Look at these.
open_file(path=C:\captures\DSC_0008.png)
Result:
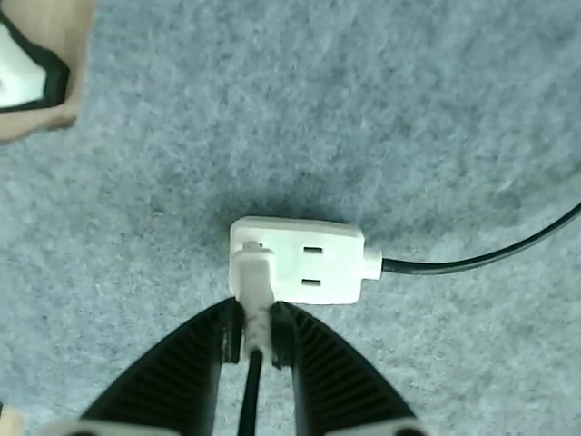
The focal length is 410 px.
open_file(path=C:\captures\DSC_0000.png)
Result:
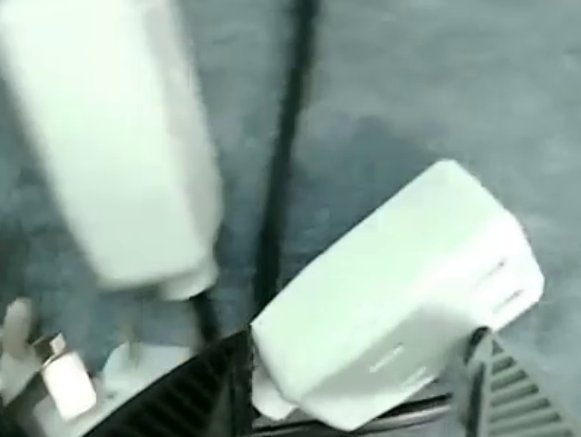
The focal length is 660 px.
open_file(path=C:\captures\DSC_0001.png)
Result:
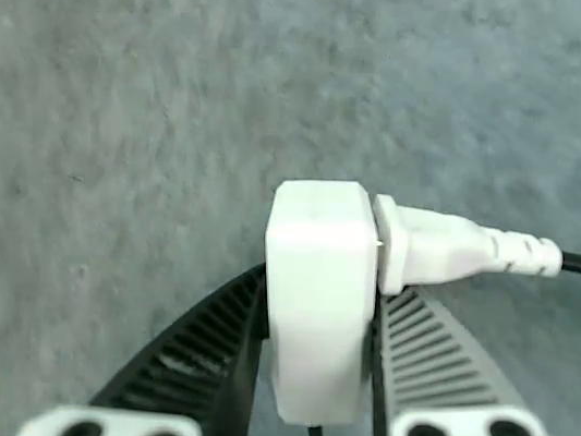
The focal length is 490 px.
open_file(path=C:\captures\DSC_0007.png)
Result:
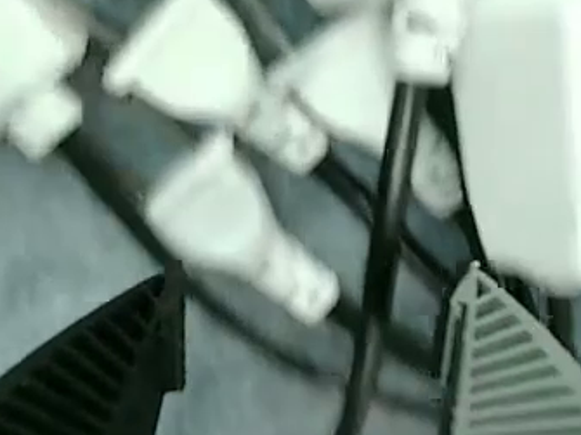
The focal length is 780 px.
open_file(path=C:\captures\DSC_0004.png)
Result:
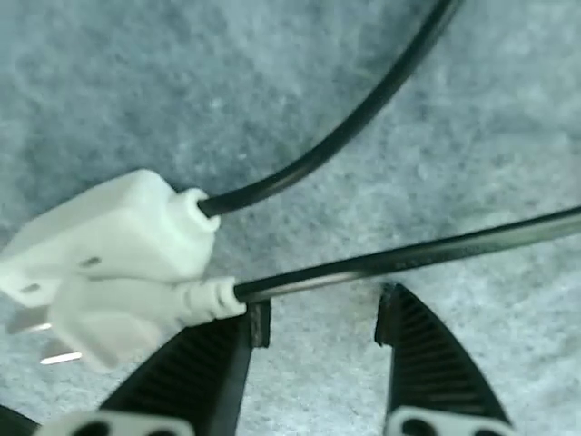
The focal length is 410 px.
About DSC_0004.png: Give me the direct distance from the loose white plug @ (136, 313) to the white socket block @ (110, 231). ~2 centimeters
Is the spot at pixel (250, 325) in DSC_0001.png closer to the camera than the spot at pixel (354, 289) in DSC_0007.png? yes
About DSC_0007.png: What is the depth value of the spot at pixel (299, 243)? ~15 centimeters
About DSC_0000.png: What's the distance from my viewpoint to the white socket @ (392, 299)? ~10 centimeters
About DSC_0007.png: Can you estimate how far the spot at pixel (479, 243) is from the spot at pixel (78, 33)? ~8 centimeters
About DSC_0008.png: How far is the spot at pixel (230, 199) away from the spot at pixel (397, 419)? ~10 centimeters
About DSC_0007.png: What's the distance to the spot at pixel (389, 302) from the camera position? ~14 centimeters
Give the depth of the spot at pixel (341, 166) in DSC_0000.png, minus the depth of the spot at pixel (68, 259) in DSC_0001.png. -8 centimeters
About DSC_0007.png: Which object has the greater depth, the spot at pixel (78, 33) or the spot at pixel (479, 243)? the spot at pixel (479, 243)
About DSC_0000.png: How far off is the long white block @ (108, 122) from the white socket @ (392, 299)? ~5 centimeters
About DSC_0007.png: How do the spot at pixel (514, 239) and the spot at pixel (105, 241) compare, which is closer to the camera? the spot at pixel (514, 239)
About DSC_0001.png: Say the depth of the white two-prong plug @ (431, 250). ~10 centimeters
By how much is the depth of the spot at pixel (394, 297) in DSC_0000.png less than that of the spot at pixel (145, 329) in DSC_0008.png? 8 centimeters
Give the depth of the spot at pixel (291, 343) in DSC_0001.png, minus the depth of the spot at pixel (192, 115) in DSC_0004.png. 2 centimeters
